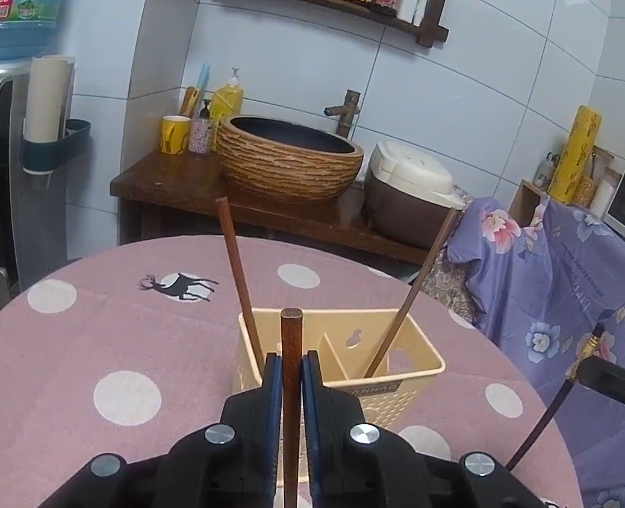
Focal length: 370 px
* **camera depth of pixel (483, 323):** 84.0 cm
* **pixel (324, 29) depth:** 101.0 cm
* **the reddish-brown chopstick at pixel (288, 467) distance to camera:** 12.7 cm
